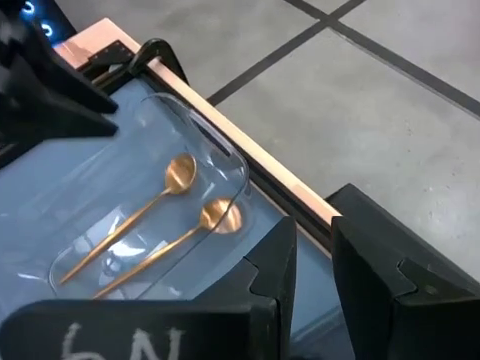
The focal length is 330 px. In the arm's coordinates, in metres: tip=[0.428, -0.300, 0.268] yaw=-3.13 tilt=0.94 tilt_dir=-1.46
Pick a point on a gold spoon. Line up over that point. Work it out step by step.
Gold spoon: at (183, 168)
Spot straight below the gripper: (331, 333)
Gap right in the picture ≈ -0.173 m
Gap up in the picture ≈ 0.187 m
Picture right, in the arm's axes = (cos(yaw), sin(yaw)) = (cos(-3.13), sin(-3.13)) = (-1.000, -0.012)
Picture up, in the arm's axes = (-sin(yaw), cos(yaw)) = (0.012, -1.000)
Move = gap right × picture right + gap up × picture up = -0.173 × (-1.000, -0.012) + 0.187 × (0.012, -1.000) = (0.175, -0.185) m
Goal = tip + move = (0.428, -0.300) + (0.175, -0.185) = (0.603, -0.485) m
Distance to move = √(0.175² + (-0.185)²) = 0.255 m
Already lined up (within 0.02 m)? 0.255 ≥ 0.02, so no
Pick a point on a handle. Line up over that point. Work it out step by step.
Handle: at (121, 230)
Spot straight below the gripper: (331, 333)
Gap right in the picture ≈ -0.244 m
Gap up in the picture ≈ 0.113 m
Picture right, in the arm's axes = (cos(yaw), sin(yaw)) = (cos(-3.13), sin(-3.13)) = (-1.000, -0.012)
Picture up, in the arm's axes = (-sin(yaw), cos(yaw)) = (0.012, -1.000)
Move = gap right × picture right + gap up × picture up = -0.244 × (-1.000, -0.012) + 0.113 × (0.012, -1.000) = (0.245, -0.110) m
Goal = tip + move = (0.428, -0.300) + (0.245, -0.110) = (0.673, -0.410) m
Distance to move = √(0.245² + (-0.110)²) = 0.269 m
Already lined up (within 0.02 m)? 0.269 ≥ 0.02, so no
